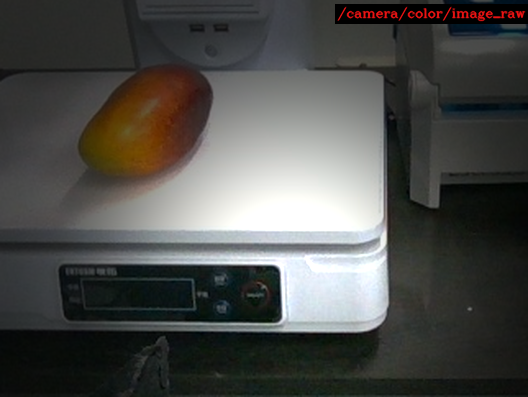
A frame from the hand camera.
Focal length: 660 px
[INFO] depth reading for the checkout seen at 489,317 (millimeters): 431
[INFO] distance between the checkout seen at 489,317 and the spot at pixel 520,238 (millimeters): 105
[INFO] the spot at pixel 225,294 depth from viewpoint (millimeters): 392
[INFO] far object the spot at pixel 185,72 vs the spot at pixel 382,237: spot at pixel 185,72
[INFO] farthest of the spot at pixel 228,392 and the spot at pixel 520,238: spot at pixel 520,238
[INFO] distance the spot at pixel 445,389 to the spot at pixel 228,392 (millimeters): 130
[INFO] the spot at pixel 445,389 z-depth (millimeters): 390
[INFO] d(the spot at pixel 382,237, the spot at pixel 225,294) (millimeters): 98
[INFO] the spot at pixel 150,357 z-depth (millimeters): 99
